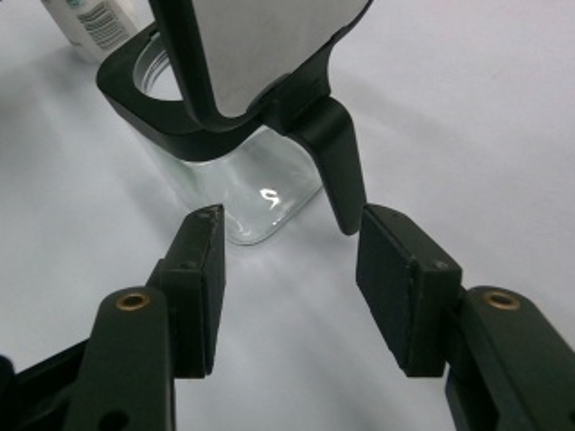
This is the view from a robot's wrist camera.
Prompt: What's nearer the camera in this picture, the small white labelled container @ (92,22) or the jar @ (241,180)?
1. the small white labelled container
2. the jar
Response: 2. the jar

